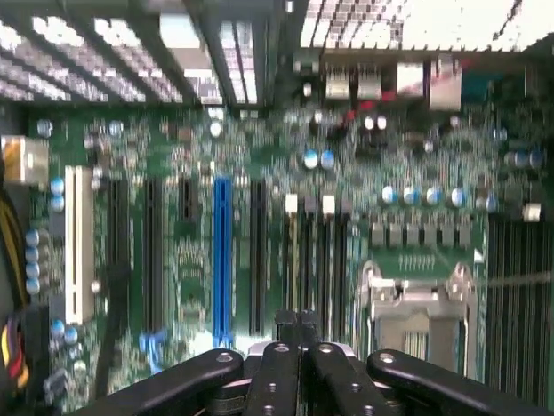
How far from the camera would you say the point at (423, 204) is (meters)? 0.212
Along the viewing direction, how far away is the point at (417, 331) (meters)? 0.210
Length of the straight line joining the point at (59, 280) and the point at (357, 86) (meters)? 0.209
Need depth of the point at (370, 183) from the camera. Give it in meters. 0.212
distance from the point at (370, 183) to the point at (417, 331) (meters)? 0.094
What's the distance between the point at (423, 204) and the point at (50, 154) (meters)? 0.226
